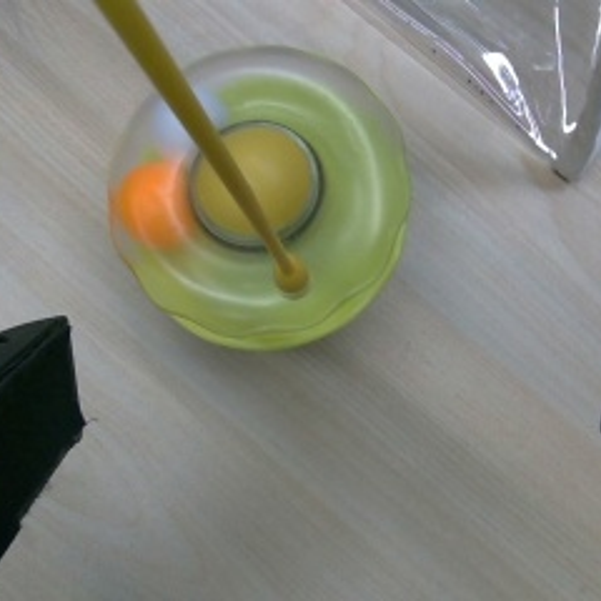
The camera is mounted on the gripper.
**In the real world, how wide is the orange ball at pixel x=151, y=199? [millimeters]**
21 mm.

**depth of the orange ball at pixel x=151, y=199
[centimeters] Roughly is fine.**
15 cm.

